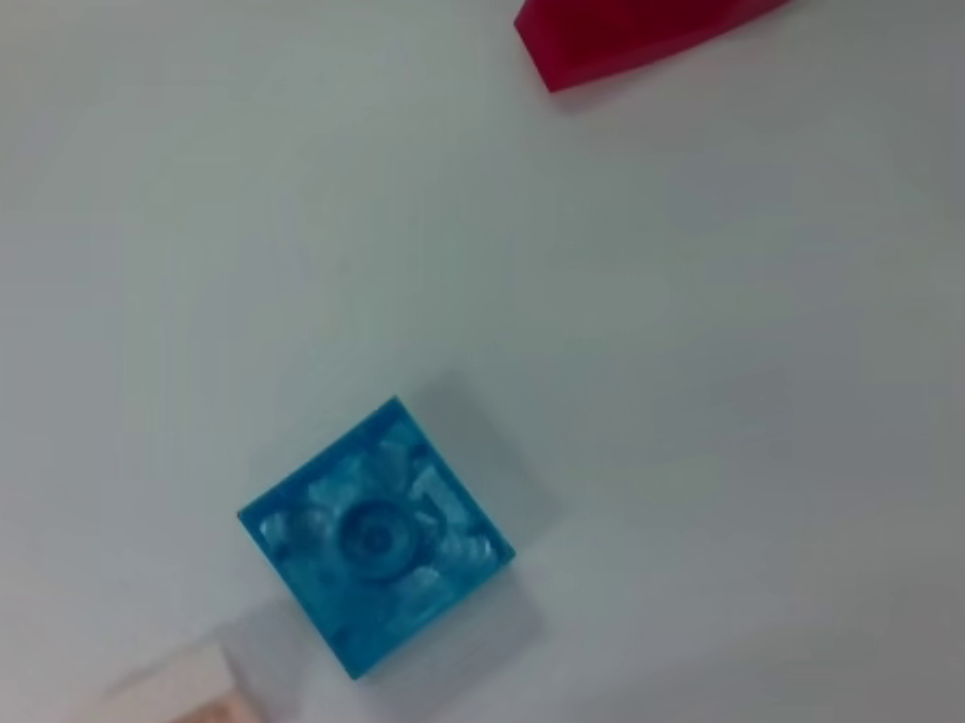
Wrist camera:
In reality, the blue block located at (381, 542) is 3 cm wide.
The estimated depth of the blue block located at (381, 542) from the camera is 20 cm.
